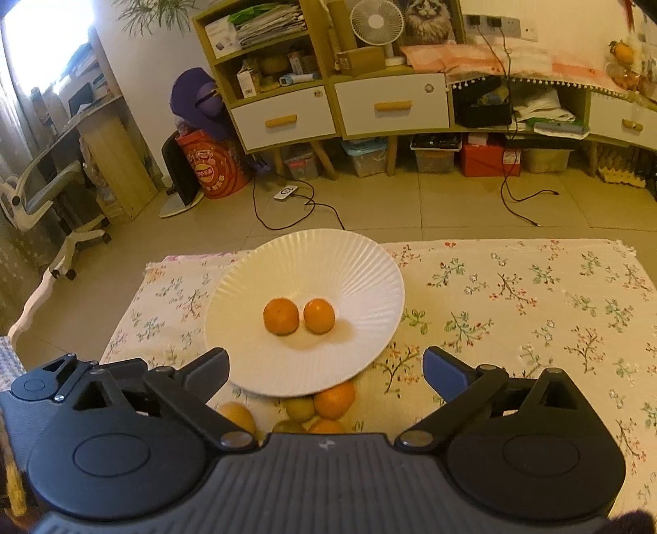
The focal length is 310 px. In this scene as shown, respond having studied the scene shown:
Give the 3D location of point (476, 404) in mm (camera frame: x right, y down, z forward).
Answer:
(38, 31, 65)

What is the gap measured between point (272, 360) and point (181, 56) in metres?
1.483

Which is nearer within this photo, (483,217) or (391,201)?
(483,217)

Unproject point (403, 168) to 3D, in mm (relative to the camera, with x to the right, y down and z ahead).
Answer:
(303, -433, 1120)

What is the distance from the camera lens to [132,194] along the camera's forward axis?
1.503m

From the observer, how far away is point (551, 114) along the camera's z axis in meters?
0.717

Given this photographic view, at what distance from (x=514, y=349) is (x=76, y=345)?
142.5cm

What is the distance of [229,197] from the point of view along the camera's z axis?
131.3 centimetres

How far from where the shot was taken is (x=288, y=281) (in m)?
0.365

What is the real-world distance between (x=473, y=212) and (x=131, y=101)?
1.757m

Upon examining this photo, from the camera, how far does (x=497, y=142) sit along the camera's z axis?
882 mm

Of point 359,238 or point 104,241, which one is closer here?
point 359,238

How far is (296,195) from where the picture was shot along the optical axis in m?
1.157

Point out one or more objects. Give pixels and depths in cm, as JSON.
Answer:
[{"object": "counter", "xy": [534, 296], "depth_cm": 27.5}, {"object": "white plate", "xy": [370, 263], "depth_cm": 32.9}]

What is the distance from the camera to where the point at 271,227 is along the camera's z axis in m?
1.061

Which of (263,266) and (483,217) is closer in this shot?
(263,266)

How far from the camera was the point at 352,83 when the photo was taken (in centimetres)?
83.6

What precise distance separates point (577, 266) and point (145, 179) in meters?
2.024
